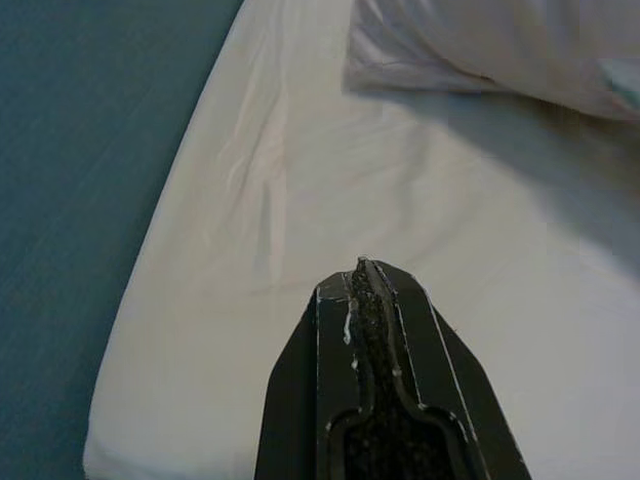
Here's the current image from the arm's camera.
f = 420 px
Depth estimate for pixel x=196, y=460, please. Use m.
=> Approximately 0.244 metres.
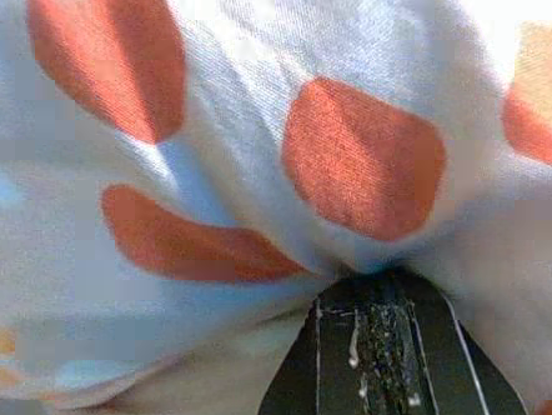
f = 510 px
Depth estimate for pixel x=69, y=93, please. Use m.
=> Approximately 0.070 metres.
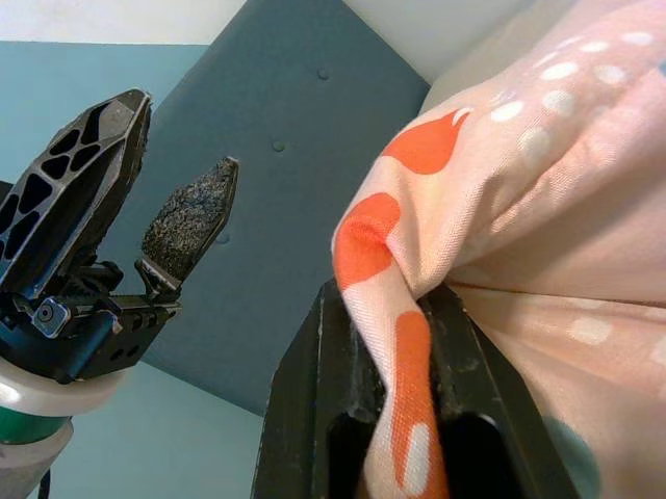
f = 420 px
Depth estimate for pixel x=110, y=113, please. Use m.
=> Approximately 0.138 metres.
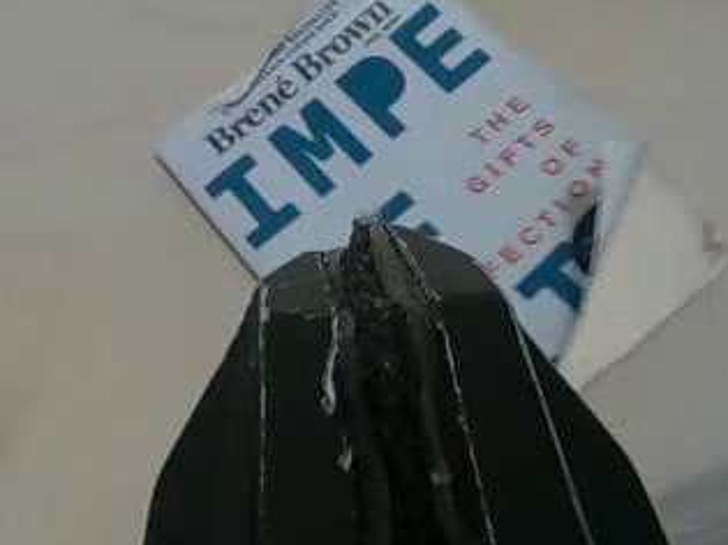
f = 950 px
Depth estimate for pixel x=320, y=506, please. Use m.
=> Approximately 0.065 metres.
